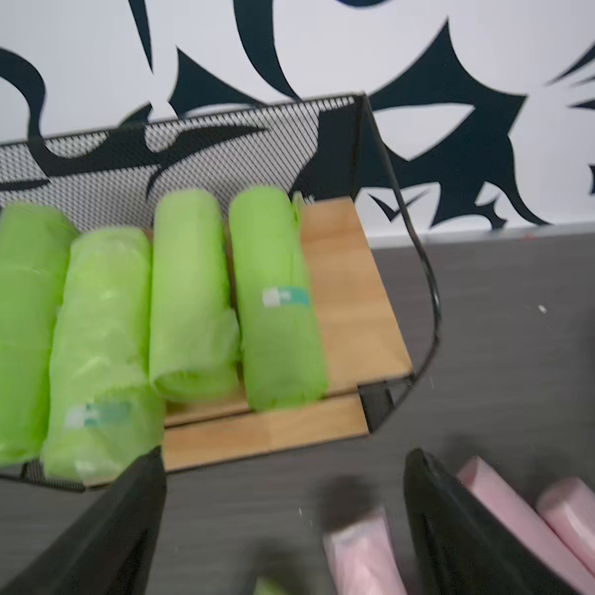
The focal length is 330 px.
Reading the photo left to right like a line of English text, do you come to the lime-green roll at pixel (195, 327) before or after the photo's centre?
Before
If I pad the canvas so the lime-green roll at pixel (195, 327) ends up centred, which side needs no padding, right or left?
Right
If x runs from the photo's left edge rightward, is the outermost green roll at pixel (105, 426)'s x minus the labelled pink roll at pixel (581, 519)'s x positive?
No
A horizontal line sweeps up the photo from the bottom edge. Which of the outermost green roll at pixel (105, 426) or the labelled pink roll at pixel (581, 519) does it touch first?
The labelled pink roll
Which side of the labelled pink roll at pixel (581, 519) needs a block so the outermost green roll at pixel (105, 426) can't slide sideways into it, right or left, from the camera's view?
Left
